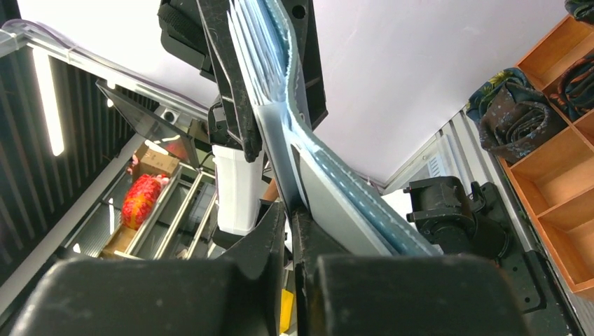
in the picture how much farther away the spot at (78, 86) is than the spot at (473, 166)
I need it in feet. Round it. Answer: 8
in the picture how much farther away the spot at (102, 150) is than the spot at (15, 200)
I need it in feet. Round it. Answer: 4
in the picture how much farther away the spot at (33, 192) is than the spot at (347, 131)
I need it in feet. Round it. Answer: 7
